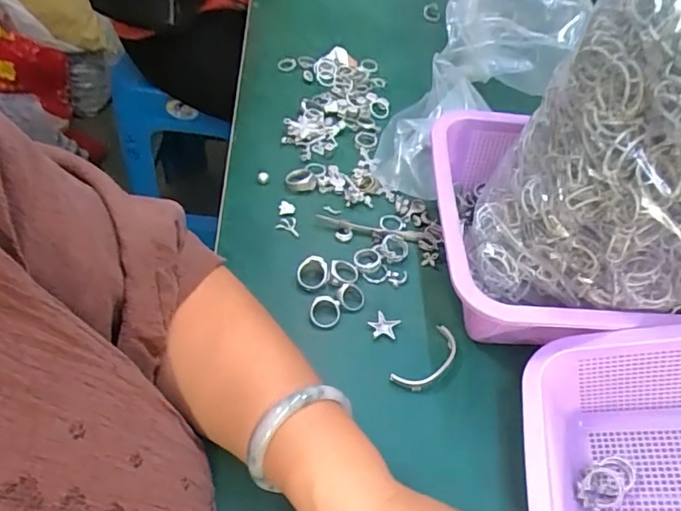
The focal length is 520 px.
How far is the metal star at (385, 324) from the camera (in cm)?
40.5
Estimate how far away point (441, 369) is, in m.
0.383
